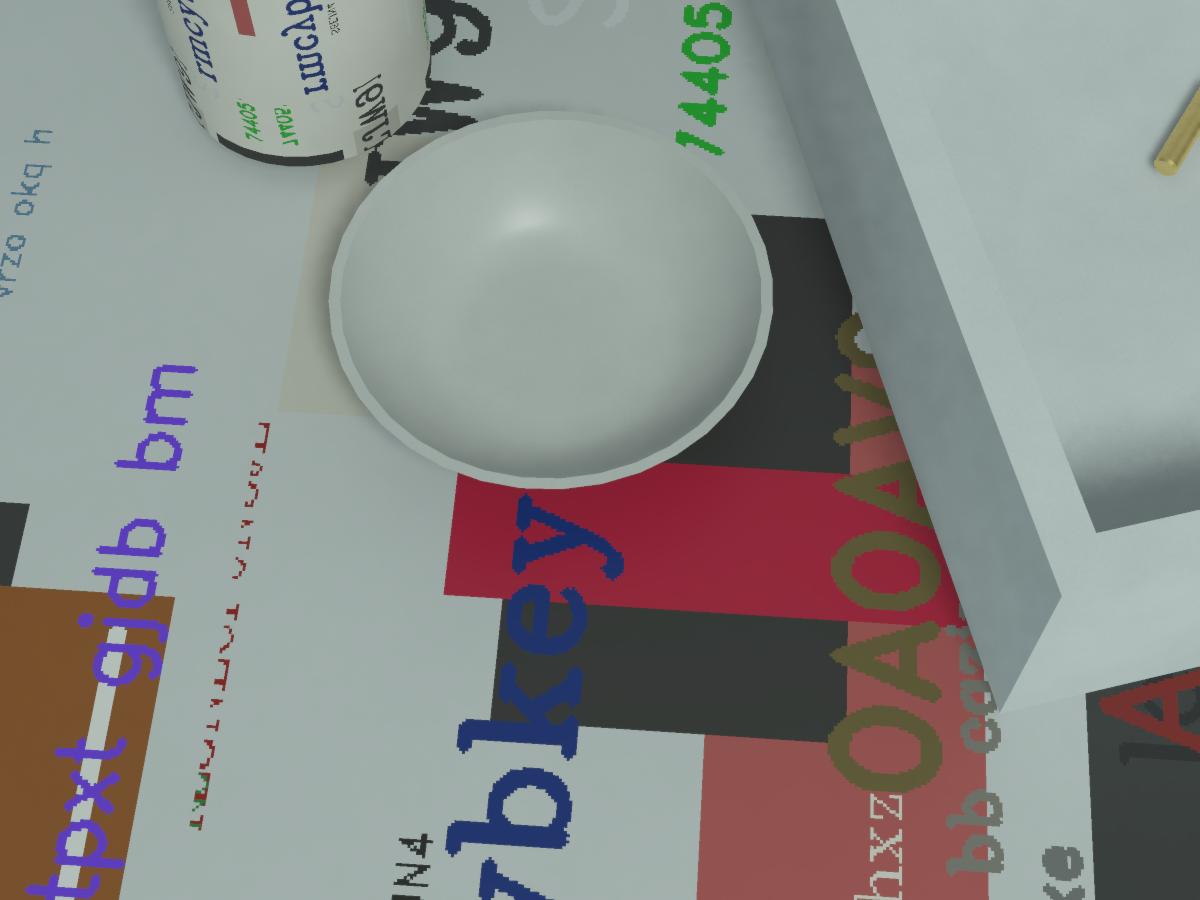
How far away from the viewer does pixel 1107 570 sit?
1.380 feet

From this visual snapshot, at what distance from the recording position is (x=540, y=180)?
541 mm

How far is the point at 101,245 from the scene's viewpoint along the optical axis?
55.0 cm

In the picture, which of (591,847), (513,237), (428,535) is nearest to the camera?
(591,847)

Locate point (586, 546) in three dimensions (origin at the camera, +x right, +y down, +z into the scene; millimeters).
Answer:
(-4, 25, 506)

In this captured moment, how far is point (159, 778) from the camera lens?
47.8 cm

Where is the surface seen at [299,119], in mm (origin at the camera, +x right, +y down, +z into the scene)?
(-83, -91, 535)

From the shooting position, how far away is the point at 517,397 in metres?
0.522

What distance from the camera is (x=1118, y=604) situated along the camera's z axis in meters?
0.432

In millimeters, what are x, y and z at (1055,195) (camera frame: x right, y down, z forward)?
(130, -73, 553)

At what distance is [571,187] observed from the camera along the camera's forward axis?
541 millimetres

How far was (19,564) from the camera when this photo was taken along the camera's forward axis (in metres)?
0.504

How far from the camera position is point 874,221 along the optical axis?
0.502 m

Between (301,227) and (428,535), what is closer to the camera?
(428,535)

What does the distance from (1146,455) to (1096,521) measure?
0.081ft

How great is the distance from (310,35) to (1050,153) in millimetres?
214

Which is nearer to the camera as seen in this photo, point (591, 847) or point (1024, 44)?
point (591, 847)

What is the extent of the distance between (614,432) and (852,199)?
8.9cm

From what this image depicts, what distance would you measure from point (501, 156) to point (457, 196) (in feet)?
0.054

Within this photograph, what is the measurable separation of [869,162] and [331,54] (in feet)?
0.477

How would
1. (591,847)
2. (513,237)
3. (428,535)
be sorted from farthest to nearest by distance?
(513,237)
(428,535)
(591,847)

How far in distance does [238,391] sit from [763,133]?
6.69 inches

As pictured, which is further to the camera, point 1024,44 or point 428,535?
point 1024,44
